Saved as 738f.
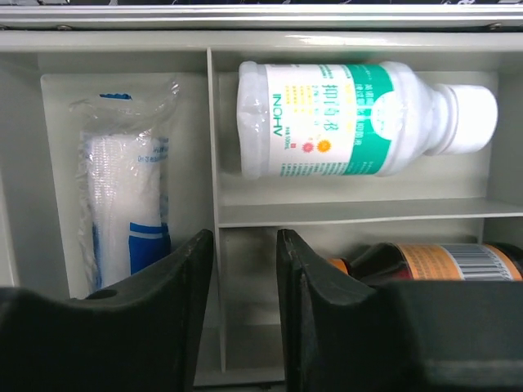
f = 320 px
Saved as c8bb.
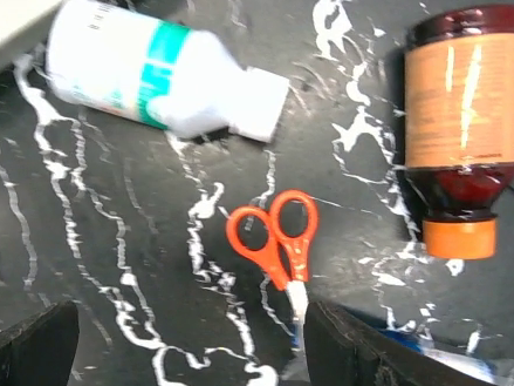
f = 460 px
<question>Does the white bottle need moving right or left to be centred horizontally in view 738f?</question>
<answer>left</answer>
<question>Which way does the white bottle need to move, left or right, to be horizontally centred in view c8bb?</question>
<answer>right</answer>
